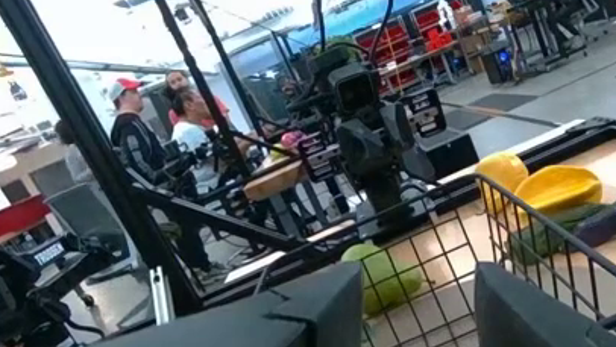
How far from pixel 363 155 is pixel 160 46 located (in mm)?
4091

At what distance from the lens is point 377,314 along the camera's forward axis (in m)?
0.523

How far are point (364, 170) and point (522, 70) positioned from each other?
4.843 meters

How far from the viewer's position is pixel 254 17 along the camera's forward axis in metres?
4.538

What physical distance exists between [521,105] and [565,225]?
3987 mm

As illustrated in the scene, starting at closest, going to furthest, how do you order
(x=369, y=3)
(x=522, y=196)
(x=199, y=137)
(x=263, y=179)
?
(x=522, y=196) → (x=263, y=179) → (x=199, y=137) → (x=369, y=3)

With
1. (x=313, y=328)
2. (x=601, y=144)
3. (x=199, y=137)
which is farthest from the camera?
(x=199, y=137)

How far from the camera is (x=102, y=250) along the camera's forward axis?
41.39 inches

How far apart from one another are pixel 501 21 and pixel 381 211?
15.583 feet

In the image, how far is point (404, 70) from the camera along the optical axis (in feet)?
16.566

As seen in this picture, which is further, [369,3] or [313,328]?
[369,3]

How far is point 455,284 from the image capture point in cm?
51.0

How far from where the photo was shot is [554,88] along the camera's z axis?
13.821 feet

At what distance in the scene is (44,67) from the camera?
28.42 inches

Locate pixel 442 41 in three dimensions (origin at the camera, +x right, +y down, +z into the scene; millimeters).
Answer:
(1372, -1348, 4959)

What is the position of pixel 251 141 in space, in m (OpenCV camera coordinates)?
(-0.254, -0.145, 2.361)

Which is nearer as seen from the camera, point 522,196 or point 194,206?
point 522,196

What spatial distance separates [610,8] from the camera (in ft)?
15.420

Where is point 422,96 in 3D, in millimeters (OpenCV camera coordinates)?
(148, -99, 626)

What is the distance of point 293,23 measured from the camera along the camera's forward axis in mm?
4639

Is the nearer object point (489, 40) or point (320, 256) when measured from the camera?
point (320, 256)

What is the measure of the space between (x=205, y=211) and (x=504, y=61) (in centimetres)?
472.9

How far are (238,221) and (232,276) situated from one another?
0.550 feet
